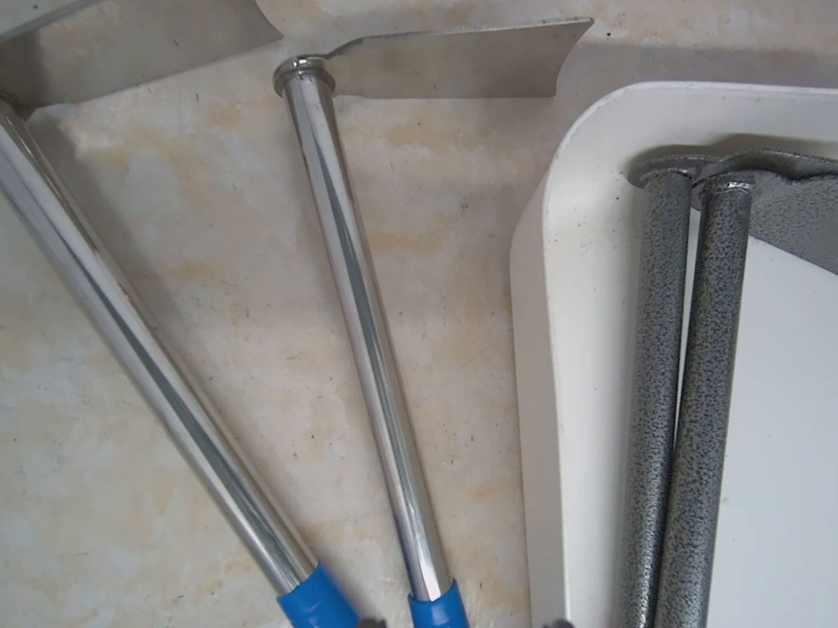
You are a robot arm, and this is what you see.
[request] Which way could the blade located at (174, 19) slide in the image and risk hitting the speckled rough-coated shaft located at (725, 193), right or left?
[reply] Right.
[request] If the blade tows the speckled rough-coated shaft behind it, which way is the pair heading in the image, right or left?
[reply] Left.
